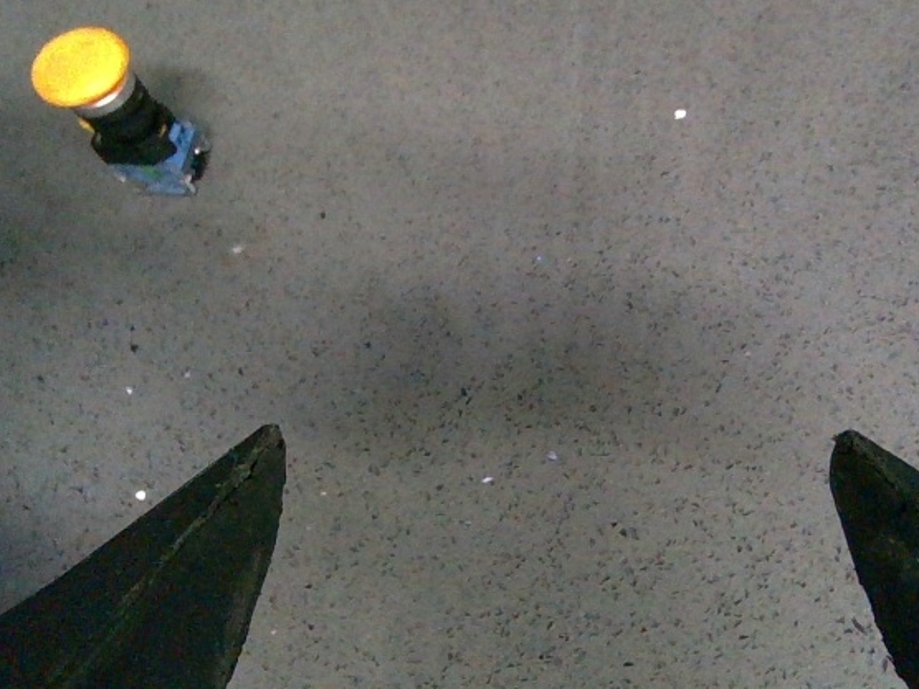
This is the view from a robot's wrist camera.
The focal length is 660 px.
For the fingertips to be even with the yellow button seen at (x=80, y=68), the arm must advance 18.7 centimeters.
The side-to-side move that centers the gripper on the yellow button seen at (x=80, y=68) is 17.3 centimeters left.
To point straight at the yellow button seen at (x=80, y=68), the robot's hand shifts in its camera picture up.
